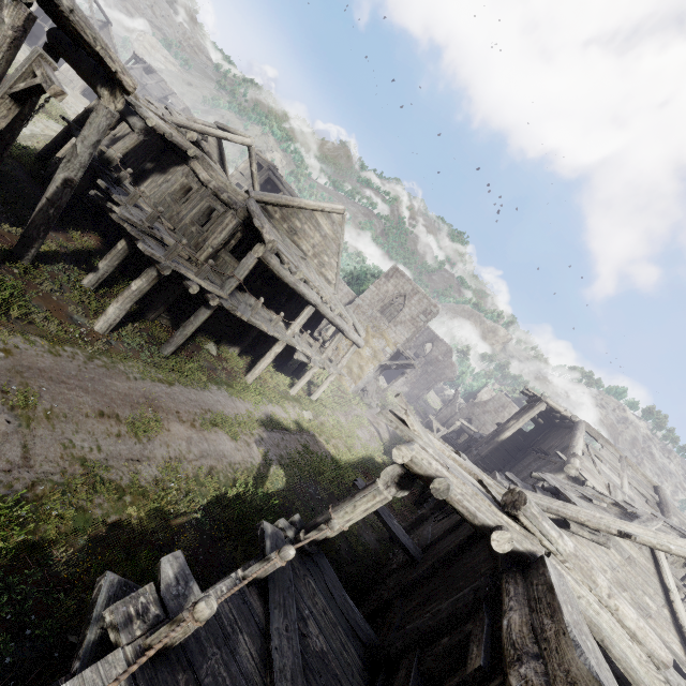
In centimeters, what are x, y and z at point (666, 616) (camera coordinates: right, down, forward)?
(1071, 908, 1137)

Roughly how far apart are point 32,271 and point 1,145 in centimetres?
512

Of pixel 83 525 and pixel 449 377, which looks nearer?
pixel 83 525

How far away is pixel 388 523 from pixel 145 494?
6160 mm

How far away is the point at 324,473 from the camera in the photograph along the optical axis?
1405 cm

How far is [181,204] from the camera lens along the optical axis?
14.4 metres

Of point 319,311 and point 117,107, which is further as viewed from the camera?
point 319,311

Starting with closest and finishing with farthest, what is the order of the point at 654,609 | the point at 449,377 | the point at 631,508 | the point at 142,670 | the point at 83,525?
the point at 142,670 → the point at 83,525 → the point at 631,508 → the point at 654,609 → the point at 449,377

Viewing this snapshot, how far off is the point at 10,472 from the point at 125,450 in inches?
83.6

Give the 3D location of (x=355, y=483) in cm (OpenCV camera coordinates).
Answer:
(36, 409, 996)

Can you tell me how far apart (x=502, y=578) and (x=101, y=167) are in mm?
16709

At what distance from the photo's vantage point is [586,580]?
5664 millimetres

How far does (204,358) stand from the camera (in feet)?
46.0

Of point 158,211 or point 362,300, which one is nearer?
point 158,211

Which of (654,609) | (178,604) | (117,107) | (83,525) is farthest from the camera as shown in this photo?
(654,609)

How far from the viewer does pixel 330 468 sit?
15844 millimetres

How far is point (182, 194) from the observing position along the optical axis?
15.1 meters

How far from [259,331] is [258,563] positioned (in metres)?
14.3

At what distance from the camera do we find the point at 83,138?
28.0 ft

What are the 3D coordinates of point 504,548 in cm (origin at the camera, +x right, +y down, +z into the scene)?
(236, 300, 502)

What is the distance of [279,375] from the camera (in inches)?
818

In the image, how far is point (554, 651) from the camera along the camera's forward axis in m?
3.15

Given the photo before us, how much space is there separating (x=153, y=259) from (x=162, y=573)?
8.45 metres
